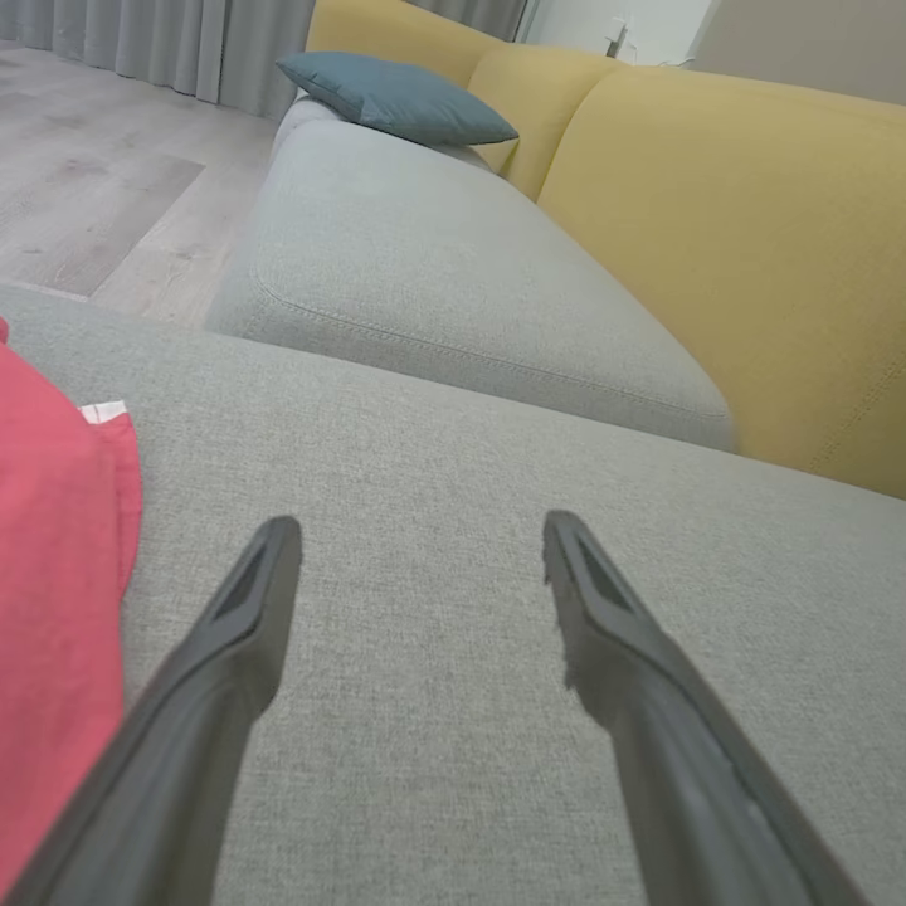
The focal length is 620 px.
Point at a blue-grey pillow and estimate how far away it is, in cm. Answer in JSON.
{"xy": [386, 96], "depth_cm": 142.3}
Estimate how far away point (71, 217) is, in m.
1.37
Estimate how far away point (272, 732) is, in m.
0.17
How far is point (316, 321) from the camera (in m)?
0.53
